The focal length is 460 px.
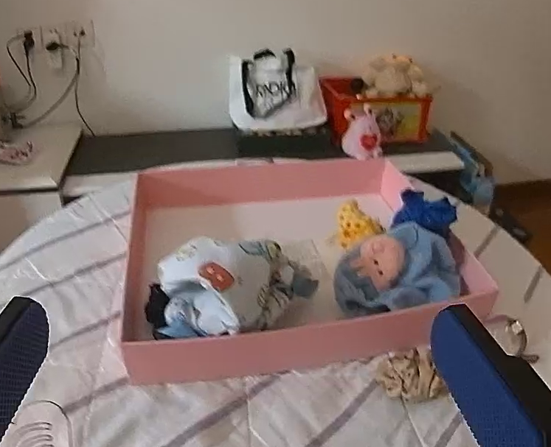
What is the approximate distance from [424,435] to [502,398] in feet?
0.887

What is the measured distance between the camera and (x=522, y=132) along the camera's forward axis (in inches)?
76.13

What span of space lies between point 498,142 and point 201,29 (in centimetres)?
141.4

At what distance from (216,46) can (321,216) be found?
1096 mm

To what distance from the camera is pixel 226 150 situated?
1.437m

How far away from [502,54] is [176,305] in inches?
73.42

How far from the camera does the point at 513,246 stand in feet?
1.683

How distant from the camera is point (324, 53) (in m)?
1.536

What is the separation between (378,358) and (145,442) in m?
0.197

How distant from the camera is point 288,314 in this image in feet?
1.340

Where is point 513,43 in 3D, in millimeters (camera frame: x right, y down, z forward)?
(1029, -734, 1662)

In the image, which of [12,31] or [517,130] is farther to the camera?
[517,130]

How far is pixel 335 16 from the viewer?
146.6cm

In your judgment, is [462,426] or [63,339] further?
[63,339]

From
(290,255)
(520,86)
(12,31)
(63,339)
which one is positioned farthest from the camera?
(520,86)

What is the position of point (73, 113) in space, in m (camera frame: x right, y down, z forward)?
(-0.697, -0.374, 1.449)

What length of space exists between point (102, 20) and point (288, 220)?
115.1cm

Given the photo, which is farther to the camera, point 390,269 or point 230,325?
point 390,269

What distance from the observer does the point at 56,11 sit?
1246 mm

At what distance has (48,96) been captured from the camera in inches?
54.80

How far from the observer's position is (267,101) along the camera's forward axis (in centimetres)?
142.7

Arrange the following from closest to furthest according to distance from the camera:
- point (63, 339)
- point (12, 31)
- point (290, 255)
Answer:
point (63, 339), point (290, 255), point (12, 31)

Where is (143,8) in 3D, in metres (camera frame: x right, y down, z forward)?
(-0.419, -0.686, 1.315)
